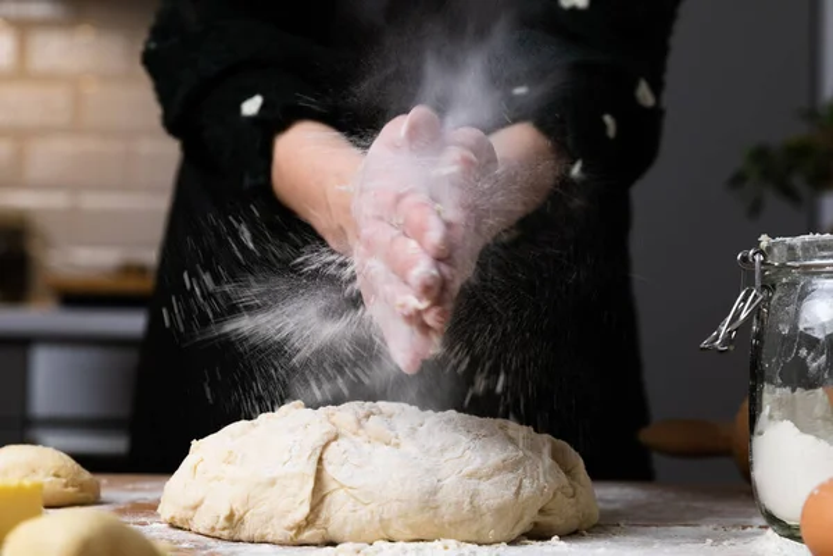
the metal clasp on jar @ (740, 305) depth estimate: 100 cm
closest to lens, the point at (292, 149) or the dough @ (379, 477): the dough @ (379, 477)
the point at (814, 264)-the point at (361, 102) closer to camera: the point at (814, 264)
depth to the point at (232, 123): 132 cm
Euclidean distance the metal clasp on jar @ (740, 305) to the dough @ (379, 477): 24 cm
